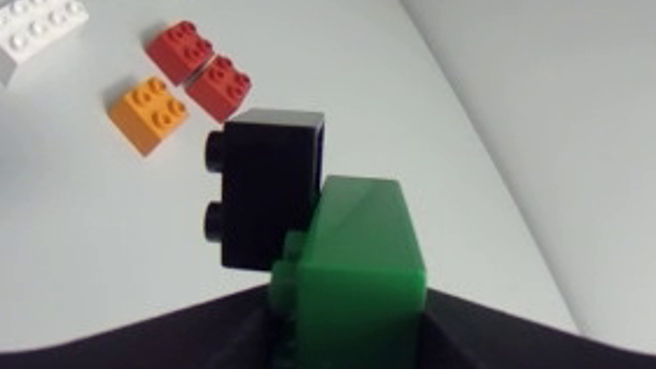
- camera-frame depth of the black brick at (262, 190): 0.108 meters
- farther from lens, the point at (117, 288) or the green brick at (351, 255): the point at (117, 288)
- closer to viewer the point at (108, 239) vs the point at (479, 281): the point at (108, 239)
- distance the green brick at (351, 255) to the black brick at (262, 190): 0.032 meters
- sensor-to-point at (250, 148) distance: 0.106 meters
